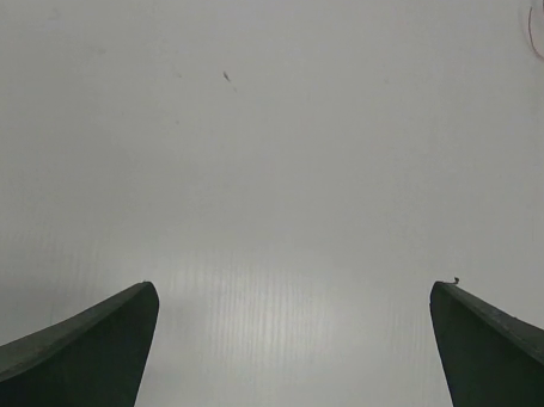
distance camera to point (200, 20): 0.344 m
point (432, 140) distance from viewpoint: 0.393 m
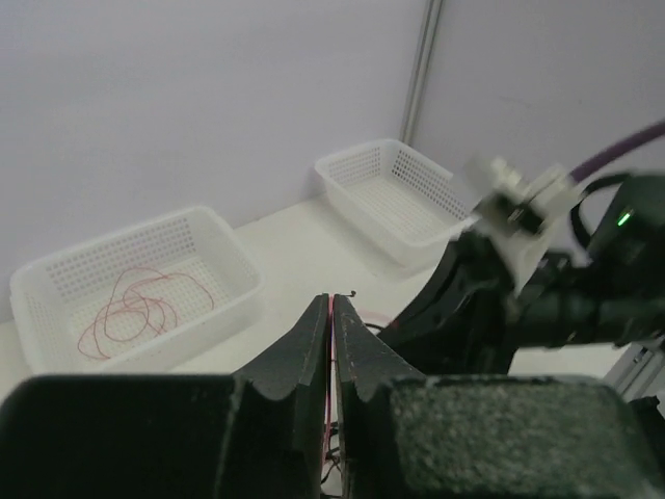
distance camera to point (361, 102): 0.922 m
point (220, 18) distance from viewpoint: 0.624 m
